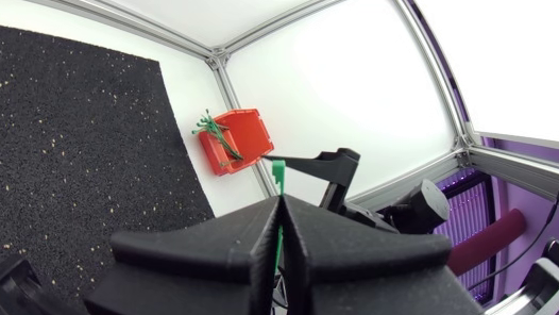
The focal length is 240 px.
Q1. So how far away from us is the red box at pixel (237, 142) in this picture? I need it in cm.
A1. It's roughly 78.6 cm from the lens.

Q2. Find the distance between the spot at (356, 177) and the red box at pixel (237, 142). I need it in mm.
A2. I get 438 mm.

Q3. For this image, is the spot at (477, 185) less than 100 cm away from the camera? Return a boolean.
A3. False

